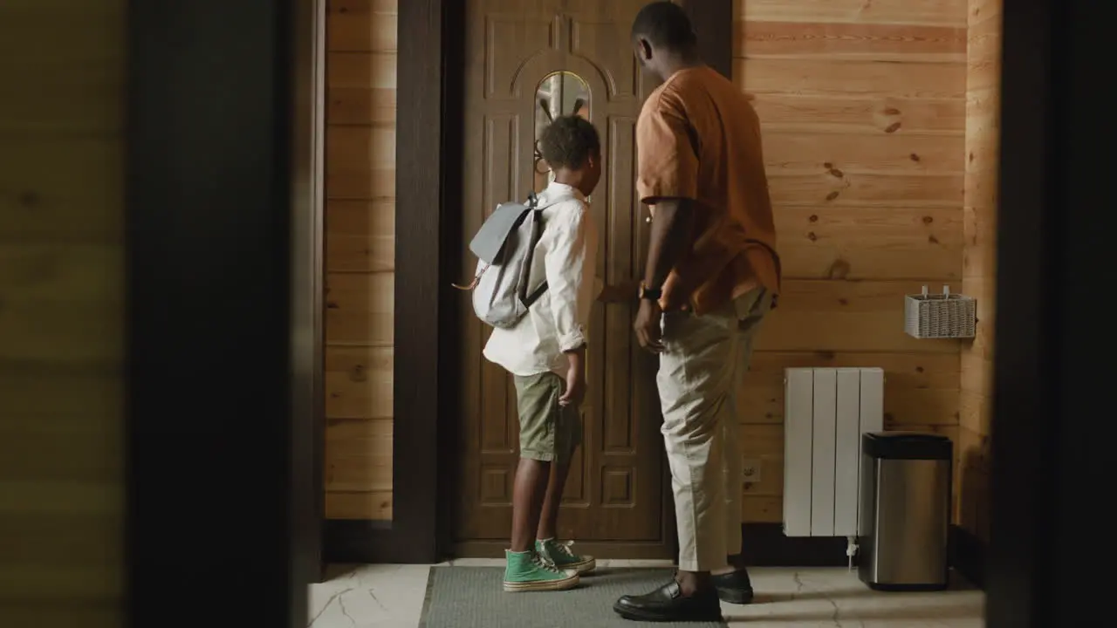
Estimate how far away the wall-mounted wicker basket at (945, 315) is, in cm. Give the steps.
Endpoints: (904, 311), (976, 311)
True size: about 22.4 cm
Size in pixels = 976 - 904 = 72 px
Focal length: about 1170 px
Depth = focal length * true size / size in pixels = 1170 * 22.4 / 72 = 364.0 cm
